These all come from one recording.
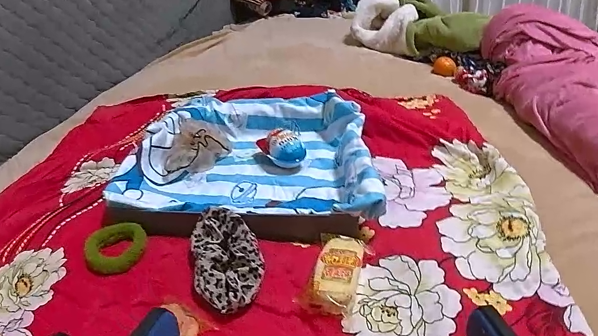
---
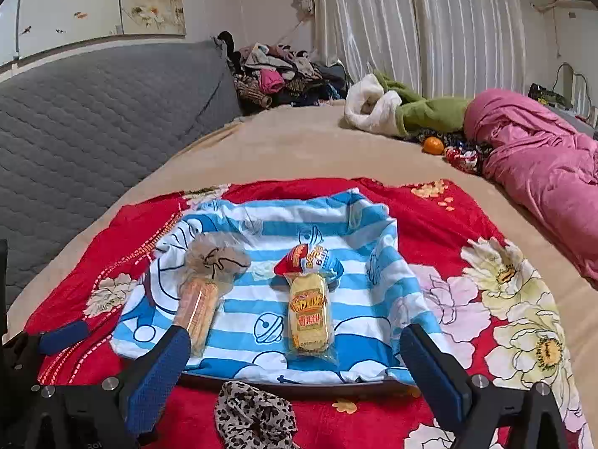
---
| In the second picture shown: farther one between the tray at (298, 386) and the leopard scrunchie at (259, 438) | tray |
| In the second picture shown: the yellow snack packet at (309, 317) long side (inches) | 3.3 |
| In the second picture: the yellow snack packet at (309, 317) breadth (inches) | 1.6 |
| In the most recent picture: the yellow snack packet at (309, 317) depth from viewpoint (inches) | 9.5 |
